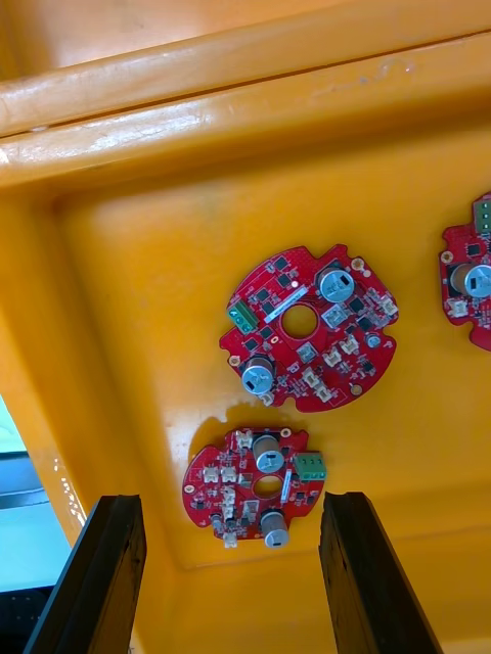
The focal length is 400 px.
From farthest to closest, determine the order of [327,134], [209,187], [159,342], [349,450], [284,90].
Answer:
[349,450] > [159,342] > [209,187] > [327,134] > [284,90]

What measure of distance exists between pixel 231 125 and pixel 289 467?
0.201 m

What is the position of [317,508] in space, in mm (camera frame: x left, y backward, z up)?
(-56, -272, -130)

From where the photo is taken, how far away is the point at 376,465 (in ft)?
0.846

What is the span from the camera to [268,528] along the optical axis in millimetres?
250

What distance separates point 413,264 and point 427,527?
190mm

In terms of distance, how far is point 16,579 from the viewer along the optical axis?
0.295 m

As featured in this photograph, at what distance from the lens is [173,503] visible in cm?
27.1

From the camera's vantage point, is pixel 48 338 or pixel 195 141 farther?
pixel 48 338

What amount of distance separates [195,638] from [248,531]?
0.231 ft

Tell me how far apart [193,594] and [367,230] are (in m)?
0.265

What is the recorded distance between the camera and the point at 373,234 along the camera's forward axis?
0.680 feet

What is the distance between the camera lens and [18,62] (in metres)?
0.183

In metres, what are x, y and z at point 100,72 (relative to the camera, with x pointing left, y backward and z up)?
(0.043, -0.128, 0.079)

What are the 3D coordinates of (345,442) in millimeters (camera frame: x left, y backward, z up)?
(-69, -252, -79)

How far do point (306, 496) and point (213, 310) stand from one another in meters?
0.140

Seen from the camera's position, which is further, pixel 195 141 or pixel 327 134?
pixel 327 134

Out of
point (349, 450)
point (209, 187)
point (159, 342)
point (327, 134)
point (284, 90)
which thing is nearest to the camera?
point (284, 90)

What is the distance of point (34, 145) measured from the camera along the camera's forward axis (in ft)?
0.444

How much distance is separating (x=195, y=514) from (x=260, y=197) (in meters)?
0.197

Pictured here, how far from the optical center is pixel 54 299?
0.198 m

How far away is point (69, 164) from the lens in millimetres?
138

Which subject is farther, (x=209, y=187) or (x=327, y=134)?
(x=209, y=187)
